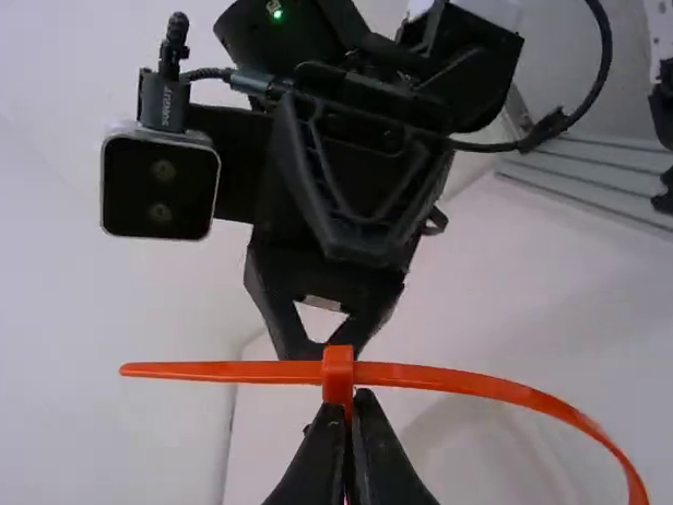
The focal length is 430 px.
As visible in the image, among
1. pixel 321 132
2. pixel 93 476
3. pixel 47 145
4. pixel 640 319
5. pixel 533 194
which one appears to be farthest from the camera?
pixel 47 145

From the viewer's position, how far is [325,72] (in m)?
0.17

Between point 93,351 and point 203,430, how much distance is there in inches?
8.52

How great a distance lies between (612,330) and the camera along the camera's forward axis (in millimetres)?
428

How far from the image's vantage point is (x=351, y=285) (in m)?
0.17

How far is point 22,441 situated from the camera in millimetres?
440

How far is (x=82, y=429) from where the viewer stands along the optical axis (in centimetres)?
50.9

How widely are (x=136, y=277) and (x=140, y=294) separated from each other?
4.7cm

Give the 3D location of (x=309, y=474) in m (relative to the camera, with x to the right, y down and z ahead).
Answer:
(-0.004, 0.032, 0.060)

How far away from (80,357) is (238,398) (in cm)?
31.7

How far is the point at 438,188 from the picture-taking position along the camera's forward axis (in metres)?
0.15

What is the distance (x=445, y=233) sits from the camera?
82.6cm

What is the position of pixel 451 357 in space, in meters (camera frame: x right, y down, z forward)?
(0.149, 0.136, 0.545)

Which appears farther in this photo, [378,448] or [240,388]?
[240,388]

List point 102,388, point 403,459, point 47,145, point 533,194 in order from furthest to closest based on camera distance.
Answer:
1. point 47,145
2. point 533,194
3. point 102,388
4. point 403,459

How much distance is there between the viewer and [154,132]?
16.4 cm

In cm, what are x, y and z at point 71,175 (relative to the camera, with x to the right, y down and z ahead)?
(-49.9, -14.5, 81.3)

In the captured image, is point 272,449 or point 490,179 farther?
point 490,179

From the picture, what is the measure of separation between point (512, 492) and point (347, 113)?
366 millimetres

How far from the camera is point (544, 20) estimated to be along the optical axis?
0.79 metres

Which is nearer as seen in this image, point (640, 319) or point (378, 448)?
point (378, 448)

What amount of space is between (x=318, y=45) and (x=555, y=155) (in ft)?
2.07

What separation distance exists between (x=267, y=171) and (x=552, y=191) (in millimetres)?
627
